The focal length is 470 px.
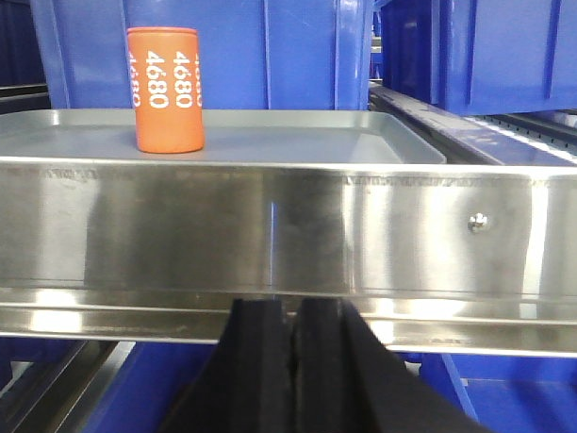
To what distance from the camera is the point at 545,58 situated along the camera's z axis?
0.566 metres

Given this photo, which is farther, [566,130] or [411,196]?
[566,130]

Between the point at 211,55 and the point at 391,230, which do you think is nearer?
the point at 391,230

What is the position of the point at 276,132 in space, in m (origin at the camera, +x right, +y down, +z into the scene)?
(-0.010, -0.076, 0.419)

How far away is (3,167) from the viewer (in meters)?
0.215

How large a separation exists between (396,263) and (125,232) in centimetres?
12.9

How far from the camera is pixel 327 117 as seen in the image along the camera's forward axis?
1.470 feet

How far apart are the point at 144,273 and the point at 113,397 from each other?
527 millimetres

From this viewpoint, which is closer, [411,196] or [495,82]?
[411,196]

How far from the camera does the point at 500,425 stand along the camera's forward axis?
87.7cm

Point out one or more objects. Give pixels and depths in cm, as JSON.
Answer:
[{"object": "shallow silver tray", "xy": [296, 133], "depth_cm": 41.4}, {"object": "orange capacitor", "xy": [165, 90], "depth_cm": 30.3}, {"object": "shelf rail", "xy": [287, 224], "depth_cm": 20.7}]

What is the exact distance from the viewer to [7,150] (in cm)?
34.6

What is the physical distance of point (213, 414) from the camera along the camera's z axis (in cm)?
7.6

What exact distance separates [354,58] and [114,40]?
234 millimetres

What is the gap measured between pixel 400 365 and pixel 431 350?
0.488 ft

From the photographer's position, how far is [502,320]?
0.725ft

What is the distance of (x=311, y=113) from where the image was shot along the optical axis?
0.452 metres

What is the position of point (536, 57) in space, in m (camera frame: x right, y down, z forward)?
(0.302, -0.194, 0.565)
